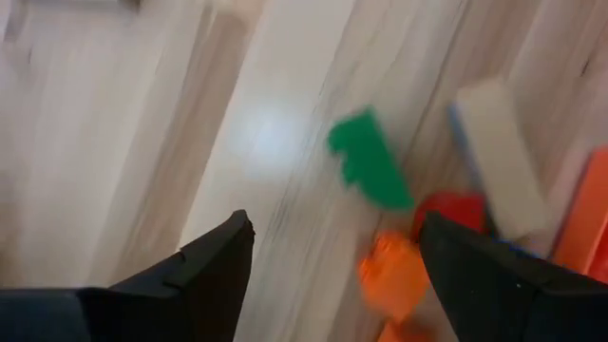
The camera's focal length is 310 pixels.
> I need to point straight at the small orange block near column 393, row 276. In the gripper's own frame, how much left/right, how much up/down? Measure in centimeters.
You'd move 2.8 cm to the right and 3.3 cm down.
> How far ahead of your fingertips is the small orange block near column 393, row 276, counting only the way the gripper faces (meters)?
The small orange block near column 393, row 276: 0.014 m.
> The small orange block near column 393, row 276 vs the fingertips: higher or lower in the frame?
The small orange block near column 393, row 276 is lower in the frame.
